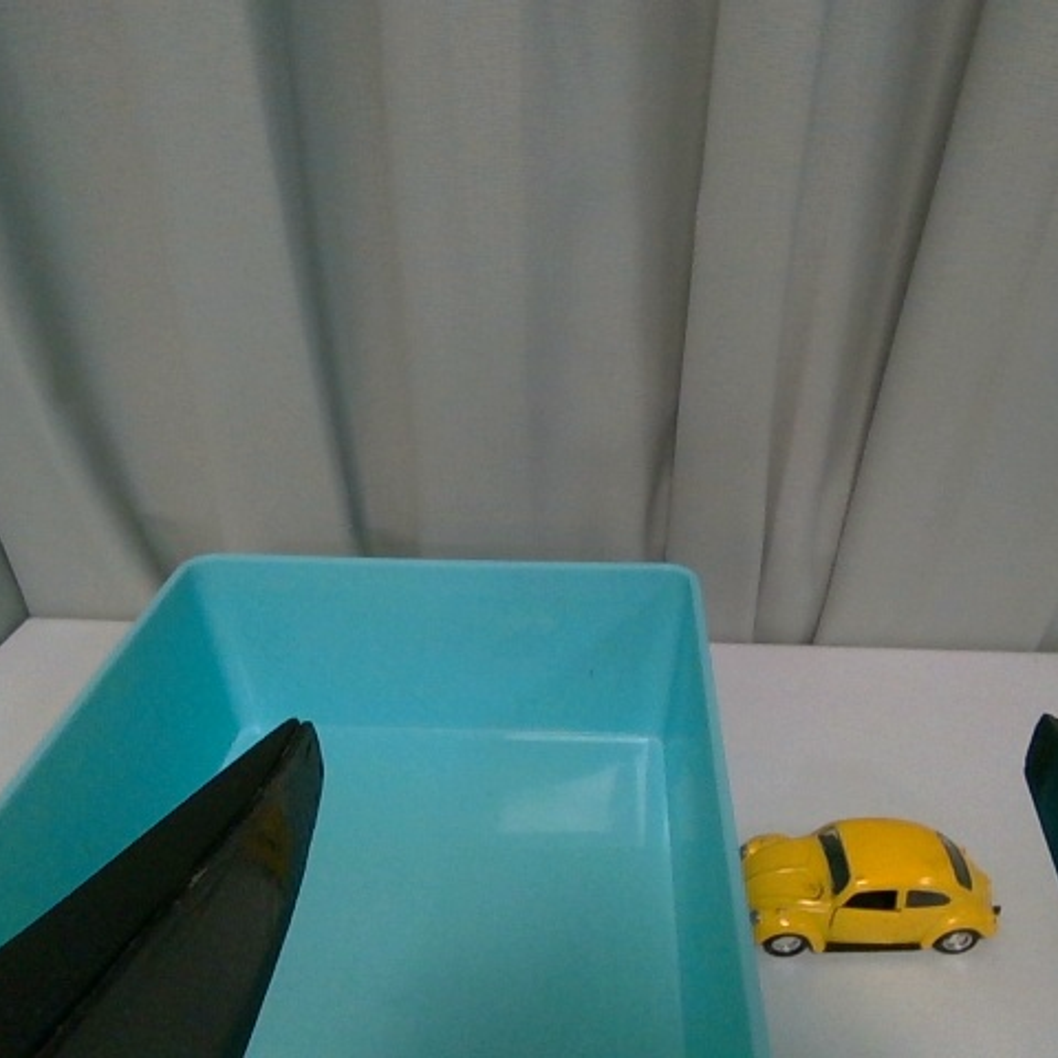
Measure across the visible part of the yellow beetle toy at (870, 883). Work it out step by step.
Actual span ≈ 4.9 cm
Opposite edges: (869, 818), (871, 948)
Apparent span = √((871 − 869)² + (948 − 818)²) = 130 px
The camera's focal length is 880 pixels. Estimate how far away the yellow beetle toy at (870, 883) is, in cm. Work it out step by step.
Depth = focal length × actual span ÷ apparent span = 880 × 4.9 ÷ 130 = 33.2 cm
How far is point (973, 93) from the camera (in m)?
0.347
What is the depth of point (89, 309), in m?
0.429
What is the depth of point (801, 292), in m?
0.406
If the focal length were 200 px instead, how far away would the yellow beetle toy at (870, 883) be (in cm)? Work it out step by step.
Depth = focal length × actual span ÷ apparent span = 200 × 4.9 ÷ 130 = 7.5 cm
